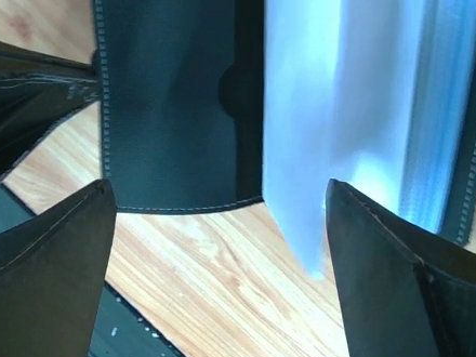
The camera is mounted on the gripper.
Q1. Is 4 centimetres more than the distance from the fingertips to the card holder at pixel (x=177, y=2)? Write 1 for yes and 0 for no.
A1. 0

